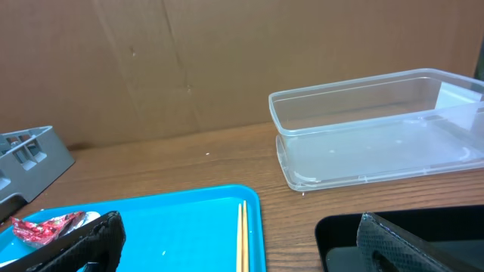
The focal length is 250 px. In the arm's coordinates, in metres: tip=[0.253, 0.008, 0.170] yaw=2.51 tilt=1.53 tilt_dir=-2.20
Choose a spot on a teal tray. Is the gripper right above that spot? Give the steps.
Teal tray: at (180, 223)
Where the gripper would land: below the image
Offset right in the image ≈ -0.121 m
Offset up in the image ≈ 0.192 m
Image right, in the arm's axes = (cos(yaw), sin(yaw)) = (cos(2.51), sin(2.51)) = (-0.807, 0.590)
Image up, in the arm's axes = (-sin(yaw), cos(yaw)) = (-0.590, -0.807)
Move = offset right × image right + offset up × image up = -0.121 × (-0.807, 0.590) + 0.192 × (-0.590, -0.807) = (-0.016, -0.226) m
Target = tip + move = (0.253, 0.008) + (-0.016, -0.226) = (0.237, -0.218) m
Length of the move = √((-0.016)² + (-0.226)²) = 0.227 m
Lined up (within 0.02 m)? 0.227 ≥ 0.02, so no
